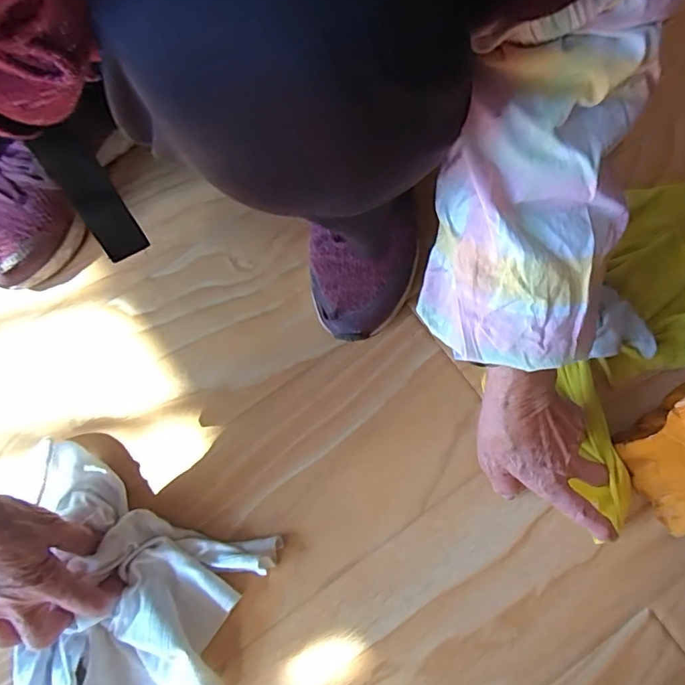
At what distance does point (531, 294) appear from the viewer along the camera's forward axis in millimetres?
269

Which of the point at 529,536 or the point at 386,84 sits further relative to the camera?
the point at 529,536

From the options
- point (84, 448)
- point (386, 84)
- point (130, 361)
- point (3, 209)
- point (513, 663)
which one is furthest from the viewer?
point (130, 361)

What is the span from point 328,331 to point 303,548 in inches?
7.56

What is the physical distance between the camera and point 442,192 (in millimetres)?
311

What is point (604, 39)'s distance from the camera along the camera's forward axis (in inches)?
8.45

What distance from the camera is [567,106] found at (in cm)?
22.9

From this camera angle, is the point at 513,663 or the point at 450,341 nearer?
the point at 450,341

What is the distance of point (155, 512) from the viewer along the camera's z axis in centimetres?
43.3

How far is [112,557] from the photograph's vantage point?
1.344ft

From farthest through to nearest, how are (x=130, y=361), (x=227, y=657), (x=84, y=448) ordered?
1. (x=130, y=361)
2. (x=84, y=448)
3. (x=227, y=657)

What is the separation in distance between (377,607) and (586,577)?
6.90 inches

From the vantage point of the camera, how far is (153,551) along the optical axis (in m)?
0.412

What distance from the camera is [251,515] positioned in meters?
0.436

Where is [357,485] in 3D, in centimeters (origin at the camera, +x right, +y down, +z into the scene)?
(1.5, 12.5, 42.6)

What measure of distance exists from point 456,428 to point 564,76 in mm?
279

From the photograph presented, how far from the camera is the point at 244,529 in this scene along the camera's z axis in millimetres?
435

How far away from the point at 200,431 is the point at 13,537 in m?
0.155

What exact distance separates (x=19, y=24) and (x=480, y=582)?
411mm

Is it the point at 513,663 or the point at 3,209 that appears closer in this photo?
the point at 513,663

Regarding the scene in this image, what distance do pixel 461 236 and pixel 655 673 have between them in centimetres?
36.8

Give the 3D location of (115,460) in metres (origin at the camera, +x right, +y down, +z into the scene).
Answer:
(-0.198, 0.108, 0.469)

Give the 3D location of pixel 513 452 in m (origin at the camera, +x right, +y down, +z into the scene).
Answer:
(0.120, 0.077, 0.336)
